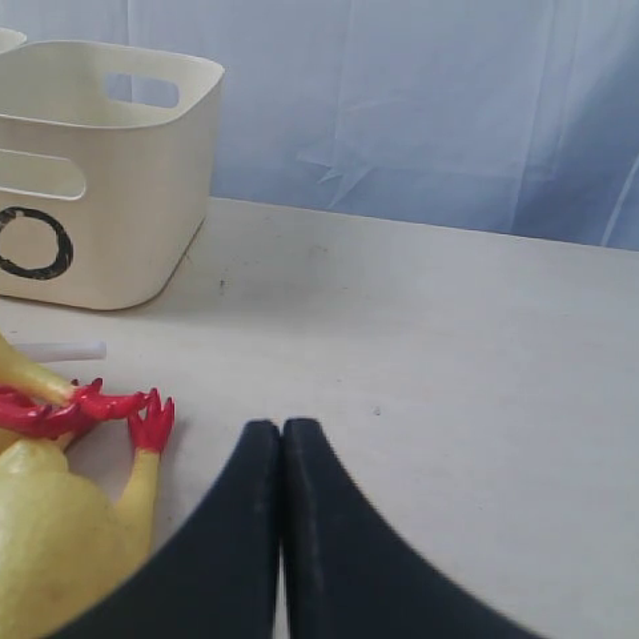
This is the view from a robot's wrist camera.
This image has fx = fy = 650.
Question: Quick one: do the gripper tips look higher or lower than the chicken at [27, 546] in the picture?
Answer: Higher.

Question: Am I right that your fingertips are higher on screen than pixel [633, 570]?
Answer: Yes.

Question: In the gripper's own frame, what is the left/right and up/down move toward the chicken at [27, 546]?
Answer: 8.7 centimetres left / 9.1 centimetres down.

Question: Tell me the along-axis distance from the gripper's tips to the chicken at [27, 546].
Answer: 8.4 centimetres.

